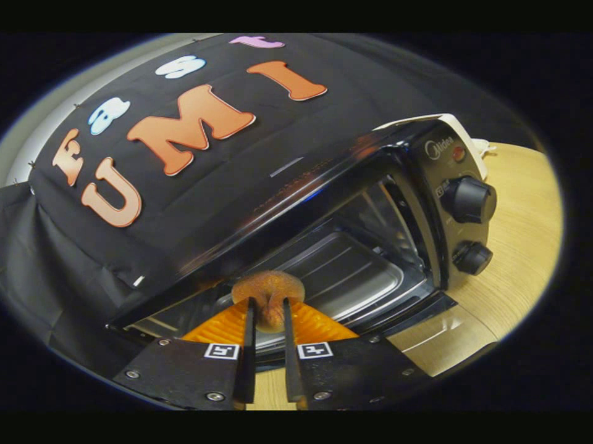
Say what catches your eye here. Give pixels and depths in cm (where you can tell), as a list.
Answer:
- toaster oven (362,246): 20.7 cm
- open door (412,333): 14.5 cm
- food (268,295)

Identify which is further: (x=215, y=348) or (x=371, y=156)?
(x=371, y=156)

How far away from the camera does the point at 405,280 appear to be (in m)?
0.145

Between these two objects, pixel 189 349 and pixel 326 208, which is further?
pixel 326 208

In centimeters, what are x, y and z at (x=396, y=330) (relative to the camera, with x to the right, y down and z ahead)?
(9.7, 11.1, 14.3)

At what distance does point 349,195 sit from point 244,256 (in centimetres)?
6.7

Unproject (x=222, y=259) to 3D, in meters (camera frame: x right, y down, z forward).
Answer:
(-0.041, 0.024, 0.105)

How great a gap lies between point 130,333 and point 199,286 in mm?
173

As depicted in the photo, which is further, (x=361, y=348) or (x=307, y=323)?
(x=307, y=323)

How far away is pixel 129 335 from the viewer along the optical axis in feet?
0.447

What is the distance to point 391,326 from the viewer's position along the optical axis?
0.475 feet

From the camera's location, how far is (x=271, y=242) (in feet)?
0.347

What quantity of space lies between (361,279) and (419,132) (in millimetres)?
146

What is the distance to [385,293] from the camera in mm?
147

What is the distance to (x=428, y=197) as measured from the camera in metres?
0.097

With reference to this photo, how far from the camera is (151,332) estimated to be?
0.544ft

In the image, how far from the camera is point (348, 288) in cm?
17.4

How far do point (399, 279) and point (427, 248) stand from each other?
0.152 ft
